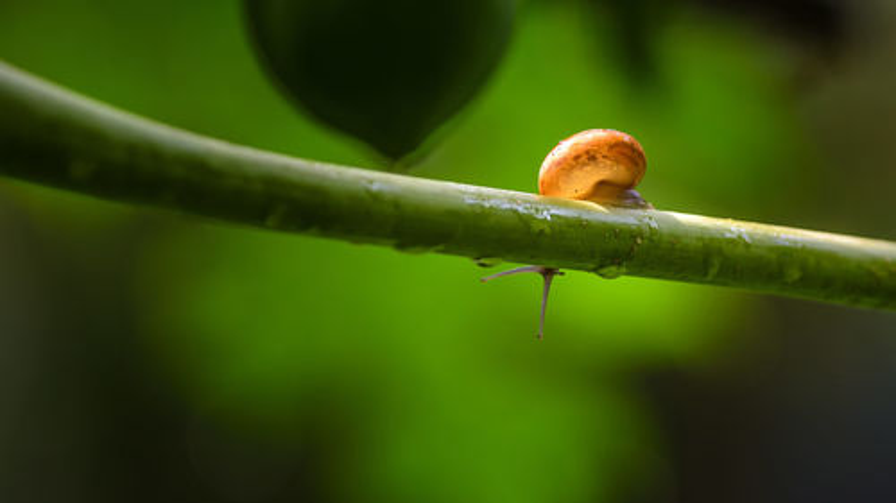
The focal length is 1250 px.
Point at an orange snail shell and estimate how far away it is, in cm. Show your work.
Position in the image: (595, 169)
Opposite edges: (538, 172), (646, 167)
Size in pixels = √((646 - 538)² + (172 - 167)²) = 108 px
Physical size ≈ 1.4 cm
Depth = focal length × physical size / size in pixels = 1250 × 1.4 / 108 = 16.2 cm
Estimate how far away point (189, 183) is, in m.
0.120
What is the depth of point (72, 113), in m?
0.117
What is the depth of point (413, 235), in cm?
13.0
